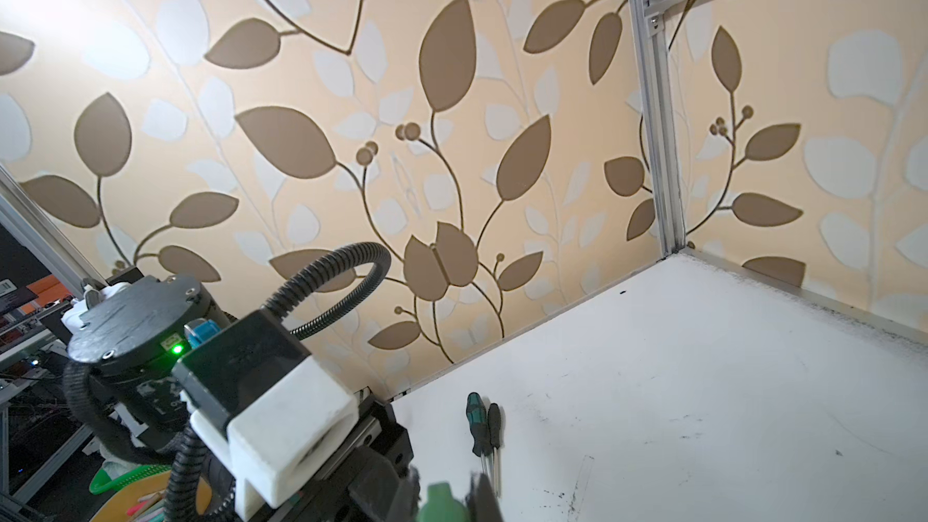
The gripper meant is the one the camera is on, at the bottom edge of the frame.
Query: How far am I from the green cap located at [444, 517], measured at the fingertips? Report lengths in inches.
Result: 0.9
